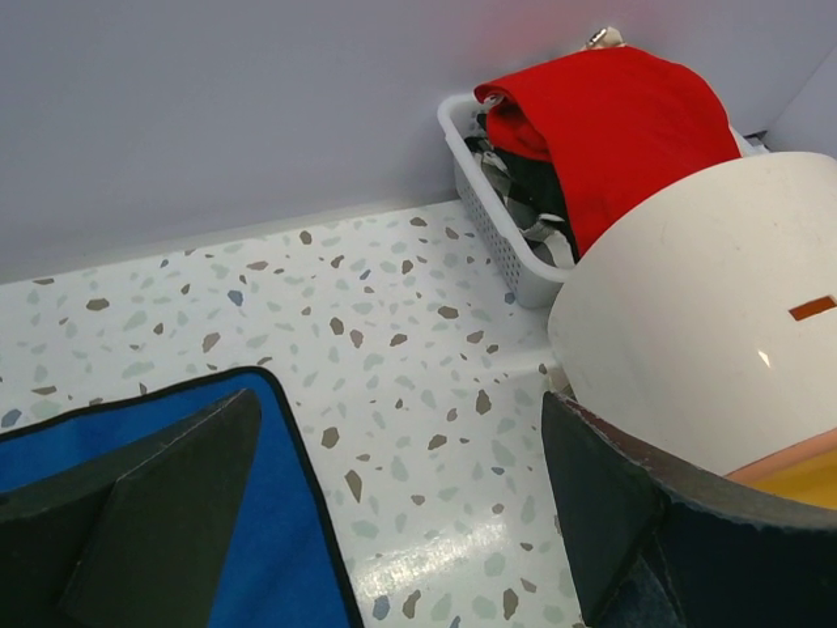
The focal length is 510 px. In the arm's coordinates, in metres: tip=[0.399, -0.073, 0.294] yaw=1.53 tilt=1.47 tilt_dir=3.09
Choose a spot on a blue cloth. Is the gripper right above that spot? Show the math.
Blue cloth: pixel (280, 578)
Where the gripper would land: (369, 574)
Error right in the image ≈ -0.063 m
Error up in the image ≈ -0.006 m
Image right, in the arm's axes = (cos(yaw), sin(yaw)) = (cos(1.53), sin(1.53)) = (0.041, 0.999)
Image up, in the arm's axes = (-sin(yaw), cos(yaw)) = (-0.999, 0.041)
Move = error right × image right + error up × image up = -0.063 × (0.041, 0.999) + (-0.006) × (-0.999, 0.041) = (0.003, -0.063) m
Target = tip + move = (0.399, -0.073) + (0.003, -0.063) = (0.402, -0.136) m
Length of the move = √(0.003² + (-0.063)²) = 0.063 m
Lined up (within 0.02 m)? 0.063 ≥ 0.02, so no
